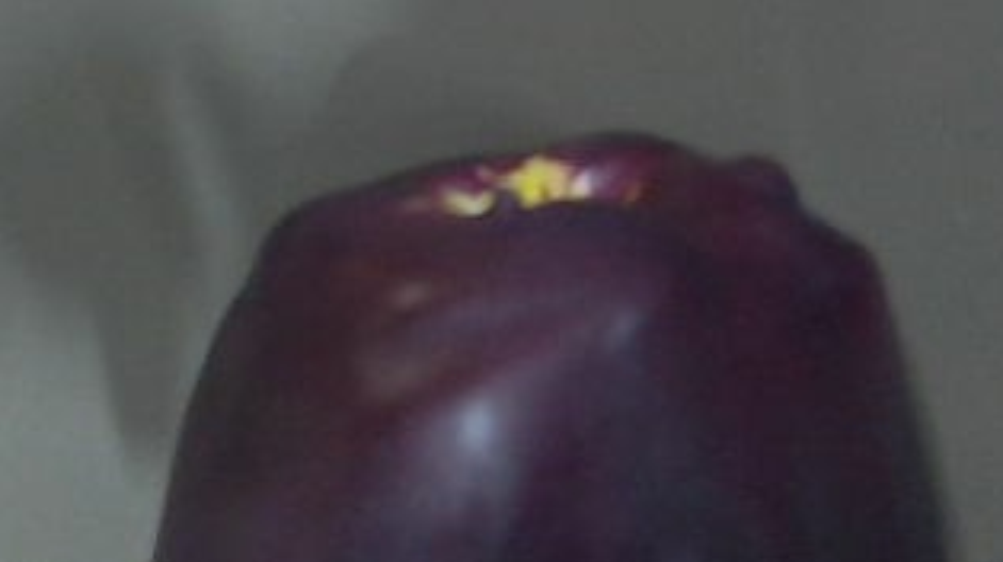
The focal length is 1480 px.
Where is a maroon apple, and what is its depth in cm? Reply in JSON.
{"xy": [554, 518], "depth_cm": 13.3}
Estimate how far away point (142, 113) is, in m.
0.178
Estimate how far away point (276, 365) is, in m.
0.148
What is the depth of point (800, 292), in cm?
15.3
